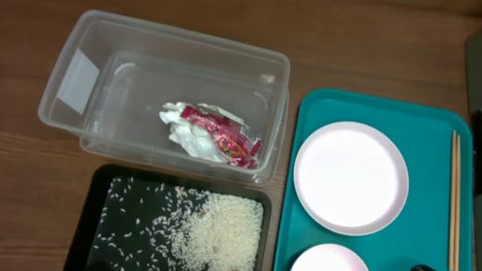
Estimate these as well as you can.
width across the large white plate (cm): 18.3
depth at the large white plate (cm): 50.0
